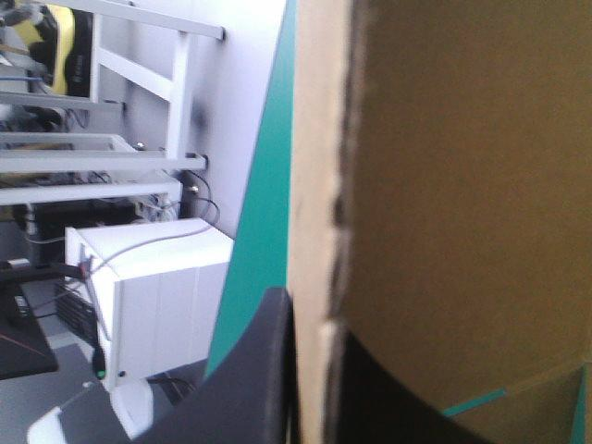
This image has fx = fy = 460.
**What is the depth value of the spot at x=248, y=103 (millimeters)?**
About 2063 mm

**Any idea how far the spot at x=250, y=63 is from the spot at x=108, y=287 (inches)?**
About 43.5 in

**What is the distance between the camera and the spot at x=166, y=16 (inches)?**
About 81.3 in

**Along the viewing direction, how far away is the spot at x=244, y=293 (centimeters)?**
About 55.4 cm

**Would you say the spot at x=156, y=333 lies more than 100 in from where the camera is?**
No

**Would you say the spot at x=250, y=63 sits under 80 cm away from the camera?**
No

